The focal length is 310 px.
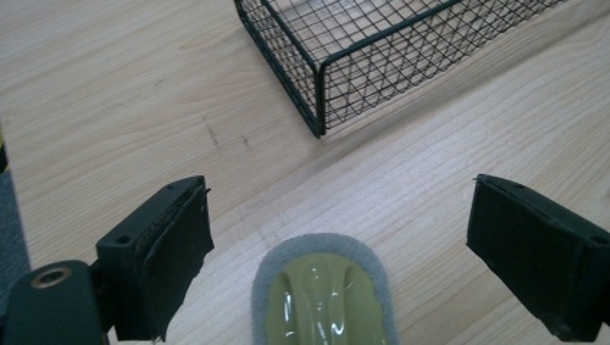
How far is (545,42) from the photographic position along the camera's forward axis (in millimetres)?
257

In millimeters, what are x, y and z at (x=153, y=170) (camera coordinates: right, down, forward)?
(-115, -2, 236)

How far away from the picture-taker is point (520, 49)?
0.256 m

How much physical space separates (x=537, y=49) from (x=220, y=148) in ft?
0.882

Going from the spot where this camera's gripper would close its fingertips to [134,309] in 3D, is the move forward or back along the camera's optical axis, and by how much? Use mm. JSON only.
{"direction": "back", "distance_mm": 48}

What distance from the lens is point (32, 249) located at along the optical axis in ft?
0.717

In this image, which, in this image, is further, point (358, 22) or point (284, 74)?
point (358, 22)

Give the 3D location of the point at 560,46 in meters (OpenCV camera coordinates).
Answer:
(0.209, -0.103, 0.254)

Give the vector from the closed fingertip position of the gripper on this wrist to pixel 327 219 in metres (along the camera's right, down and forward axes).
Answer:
(0.005, 0.024, 0.098)

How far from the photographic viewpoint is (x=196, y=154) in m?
0.238

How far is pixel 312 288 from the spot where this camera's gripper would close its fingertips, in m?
0.069

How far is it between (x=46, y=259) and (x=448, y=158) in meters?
0.290

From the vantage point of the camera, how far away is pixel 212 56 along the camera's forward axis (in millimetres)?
277

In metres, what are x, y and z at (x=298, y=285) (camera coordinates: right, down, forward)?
(-0.003, 0.058, 0.160)

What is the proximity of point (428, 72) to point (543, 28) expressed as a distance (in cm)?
11.1

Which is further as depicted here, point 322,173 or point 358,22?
point 358,22

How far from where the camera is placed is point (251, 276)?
200 millimetres

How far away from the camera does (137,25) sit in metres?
0.301

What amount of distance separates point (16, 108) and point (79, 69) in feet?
0.200

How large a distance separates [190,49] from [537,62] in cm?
29.4

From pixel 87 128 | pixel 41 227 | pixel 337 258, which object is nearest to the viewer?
pixel 337 258

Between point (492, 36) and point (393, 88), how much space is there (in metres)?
0.100

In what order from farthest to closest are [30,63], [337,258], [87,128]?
[30,63] → [87,128] → [337,258]

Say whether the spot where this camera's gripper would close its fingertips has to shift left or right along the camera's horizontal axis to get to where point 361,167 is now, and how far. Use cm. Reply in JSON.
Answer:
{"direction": "right", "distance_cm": 3.1}

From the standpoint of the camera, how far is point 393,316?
176 mm

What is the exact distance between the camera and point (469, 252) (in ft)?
0.645

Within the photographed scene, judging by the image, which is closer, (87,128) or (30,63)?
(87,128)
